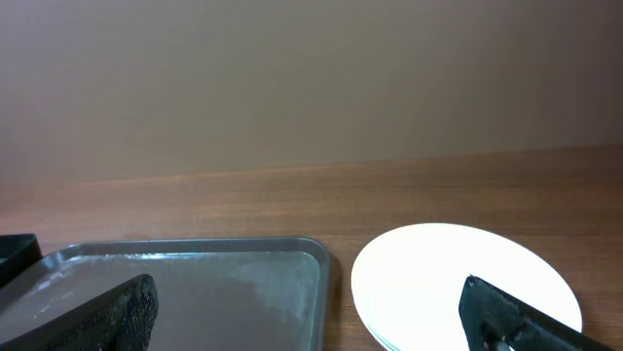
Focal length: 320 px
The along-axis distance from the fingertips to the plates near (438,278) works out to 18 centimeters.
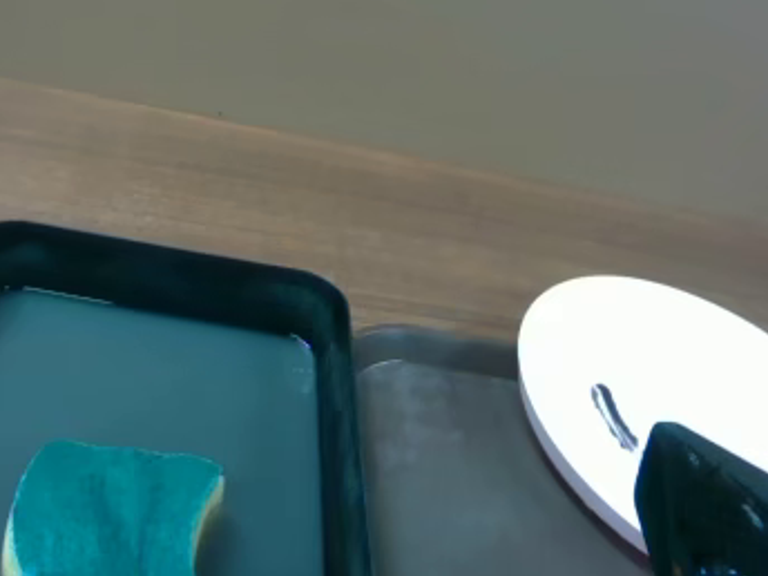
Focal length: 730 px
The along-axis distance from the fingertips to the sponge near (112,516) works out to 10 centimeters.
